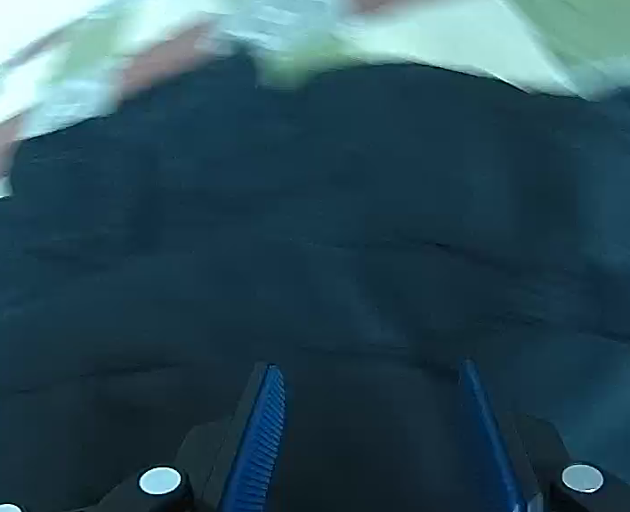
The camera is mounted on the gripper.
The z-distance from the camera to the surface at column 563, row 7 is 30.2 centimeters.
In camera coordinates, the surface at column 519, row 273 has a depth of 19.7 centimeters.
Relative to the camera, the surface at column 621, row 461 sits at a depth of 14.1 centimeters.
The surface at column 148, row 150 is at a depth of 32.8 centimeters.
The depth of the surface at column 545, row 489 is 7.1 centimeters.
